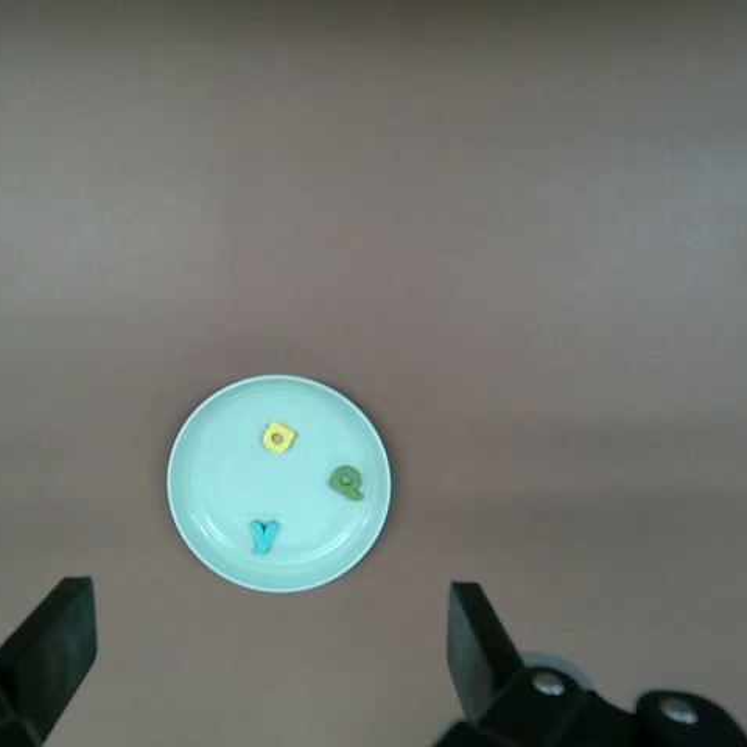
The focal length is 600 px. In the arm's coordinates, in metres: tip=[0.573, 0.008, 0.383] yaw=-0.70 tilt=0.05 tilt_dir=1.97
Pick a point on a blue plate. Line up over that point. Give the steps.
Blue plate: at (276, 512)
Spot straight below the gripper: (321, 404)
Gap right in the picture ≈ -0.043 m
Gap up in the picture ≈ -0.101 m
Picture right, in the arm's axes = (cos(yaw), sin(yaw)) = (cos(-0.70), sin(-0.70)) = (0.765, -0.644)
Picture up, in the arm's axes = (-sin(yaw), cos(yaw)) = (0.644, 0.765)
Move = gap right * picture right + gap up * picture up = -0.043 * (0.765, -0.644) + (-0.101) * (0.644, 0.765) = (-0.098, -0.050) m
New position = tip + move = (0.573, 0.008) + (-0.098, -0.050) = (0.475, -0.042) m
Length of the move = sqrt((-0.098)^2 + (-0.050)^2) = 0.110 m
Already lined up (within 0.02 m)? 0.110 >= 0.02, so no
